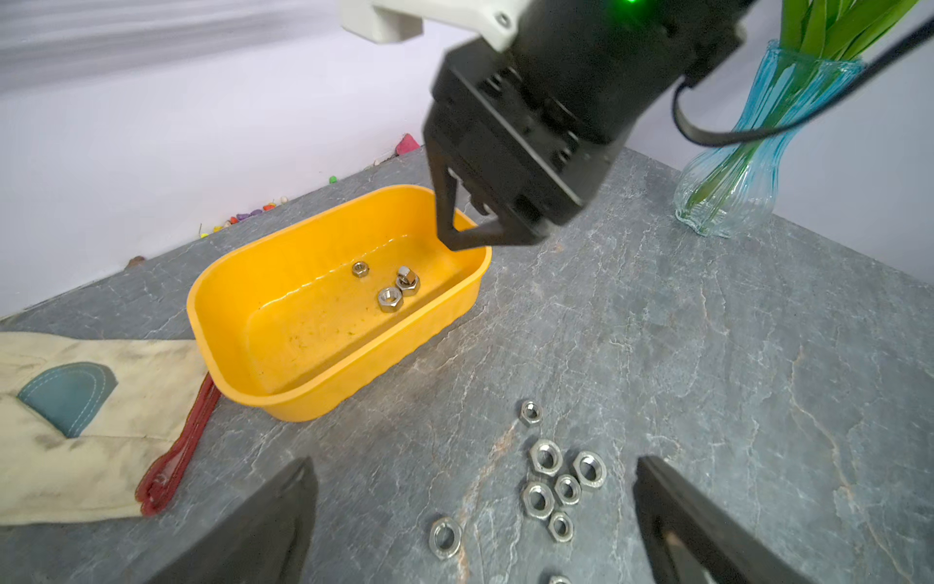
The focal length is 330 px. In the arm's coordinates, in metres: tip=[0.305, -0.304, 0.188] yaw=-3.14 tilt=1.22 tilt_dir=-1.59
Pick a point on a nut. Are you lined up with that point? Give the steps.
Nut: at (536, 493)
Where the gripper would land if it went straight down: (461, 555)
Offset right in the image ≈ 0.056 m
Offset up in the image ≈ 0.035 m
Image right, in the arm's axes = (cos(yaw), sin(yaw)) = (cos(-3.14), sin(-3.14)) = (-1.000, -0.002)
Image up, in the arm's axes = (-sin(yaw), cos(yaw)) = (0.002, -1.000)
Move = offset right × image right + offset up × image up = 0.056 × (-1.000, -0.002) + 0.035 × (0.002, -1.000) = (-0.056, -0.035) m
Goal = tip + move = (0.305, -0.304) + (-0.056, -0.035) = (0.249, -0.339) m
Length of the move = √((-0.056)² + (-0.035)²) = 0.066 m
Lined up (within 0.02 m)? 0.066 ≥ 0.02, so no
